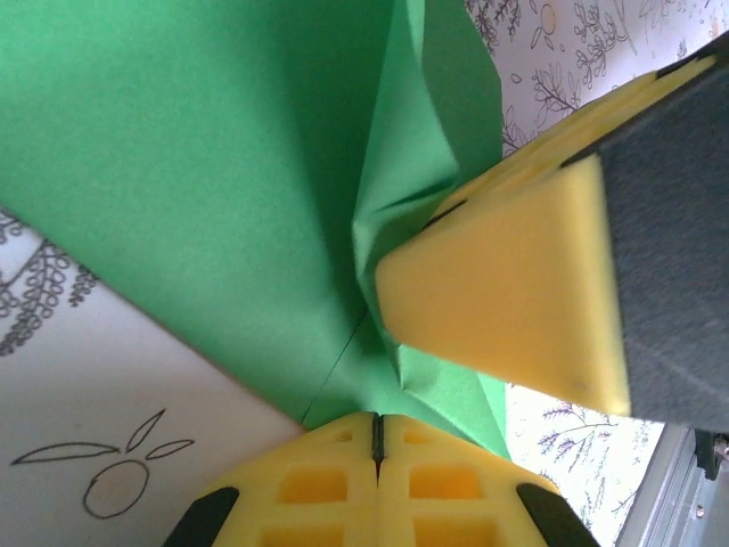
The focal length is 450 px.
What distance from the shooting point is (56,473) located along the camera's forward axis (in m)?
0.06

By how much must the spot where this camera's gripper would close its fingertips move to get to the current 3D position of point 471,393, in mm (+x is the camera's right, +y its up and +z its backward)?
(23, 6, -13)

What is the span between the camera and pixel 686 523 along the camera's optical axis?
32.6 centimetres

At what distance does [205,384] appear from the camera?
72 mm

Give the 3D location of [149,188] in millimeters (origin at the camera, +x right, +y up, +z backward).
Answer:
(-31, 12, -63)

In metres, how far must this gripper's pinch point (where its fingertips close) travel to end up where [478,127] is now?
0.08

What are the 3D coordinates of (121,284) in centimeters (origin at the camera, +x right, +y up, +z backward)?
(-3.5, -0.1, -6.2)

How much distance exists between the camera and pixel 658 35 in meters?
0.20

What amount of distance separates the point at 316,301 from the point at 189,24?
1.87 inches

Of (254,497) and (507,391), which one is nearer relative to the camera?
(254,497)

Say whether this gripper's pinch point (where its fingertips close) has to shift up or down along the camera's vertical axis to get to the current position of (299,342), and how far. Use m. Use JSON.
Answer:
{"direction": "up", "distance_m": 0.022}

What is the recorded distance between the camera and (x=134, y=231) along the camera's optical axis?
62 mm

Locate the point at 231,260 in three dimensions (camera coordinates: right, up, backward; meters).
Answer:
(-0.022, 0.002, -0.071)

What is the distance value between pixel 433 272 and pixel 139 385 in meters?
0.05

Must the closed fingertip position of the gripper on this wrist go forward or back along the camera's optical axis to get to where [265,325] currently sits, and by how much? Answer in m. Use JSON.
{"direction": "back", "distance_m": 0.018}

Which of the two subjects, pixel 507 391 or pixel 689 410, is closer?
pixel 689 410

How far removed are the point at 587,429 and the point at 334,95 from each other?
0.563 ft

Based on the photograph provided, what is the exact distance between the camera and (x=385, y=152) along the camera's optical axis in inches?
2.75

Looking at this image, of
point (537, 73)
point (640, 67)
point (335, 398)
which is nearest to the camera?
point (335, 398)

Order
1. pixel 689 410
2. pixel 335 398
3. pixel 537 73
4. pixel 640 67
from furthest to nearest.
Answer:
pixel 640 67 → pixel 537 73 → pixel 335 398 → pixel 689 410

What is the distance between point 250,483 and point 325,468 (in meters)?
0.01

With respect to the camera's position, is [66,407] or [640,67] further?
[640,67]

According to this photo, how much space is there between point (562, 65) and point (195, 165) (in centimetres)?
13.0

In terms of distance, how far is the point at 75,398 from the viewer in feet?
0.20

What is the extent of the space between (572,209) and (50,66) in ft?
0.22

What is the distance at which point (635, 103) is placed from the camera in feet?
0.22

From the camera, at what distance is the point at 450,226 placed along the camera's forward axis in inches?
2.68
